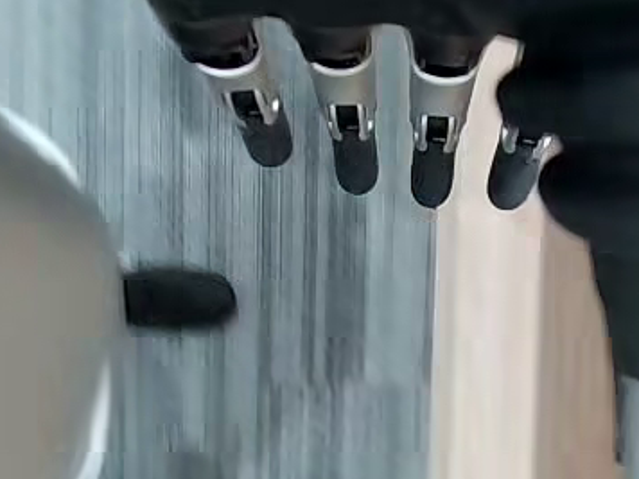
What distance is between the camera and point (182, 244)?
61.4cm

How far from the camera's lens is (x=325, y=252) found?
644 millimetres

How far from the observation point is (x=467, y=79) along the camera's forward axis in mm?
143

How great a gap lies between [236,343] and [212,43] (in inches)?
20.52

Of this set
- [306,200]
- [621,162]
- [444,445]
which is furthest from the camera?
[306,200]

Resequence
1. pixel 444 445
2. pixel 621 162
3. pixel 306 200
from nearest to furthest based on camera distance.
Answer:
pixel 621 162
pixel 444 445
pixel 306 200

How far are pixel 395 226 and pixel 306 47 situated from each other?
1.760 feet

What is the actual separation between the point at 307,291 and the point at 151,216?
0.17 metres

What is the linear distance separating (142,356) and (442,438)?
1.074 feet

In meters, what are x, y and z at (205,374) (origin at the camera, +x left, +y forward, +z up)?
(0.121, 0.604, -0.144)

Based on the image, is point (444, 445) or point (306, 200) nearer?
point (444, 445)

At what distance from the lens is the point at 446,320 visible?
1.961 ft

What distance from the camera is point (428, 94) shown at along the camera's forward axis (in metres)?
0.15

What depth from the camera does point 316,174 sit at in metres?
0.65

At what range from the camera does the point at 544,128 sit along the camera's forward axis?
64 mm

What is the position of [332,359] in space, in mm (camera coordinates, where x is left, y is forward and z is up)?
(-15, 632, -136)

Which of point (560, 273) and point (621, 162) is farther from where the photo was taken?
point (560, 273)

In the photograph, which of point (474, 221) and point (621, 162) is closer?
point (621, 162)

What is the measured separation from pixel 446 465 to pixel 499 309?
185mm

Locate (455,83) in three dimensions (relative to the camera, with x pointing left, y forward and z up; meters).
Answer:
(-0.033, 0.140, 0.037)

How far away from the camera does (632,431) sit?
0.07 m

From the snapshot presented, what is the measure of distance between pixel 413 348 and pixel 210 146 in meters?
0.31

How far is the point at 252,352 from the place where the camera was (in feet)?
2.02
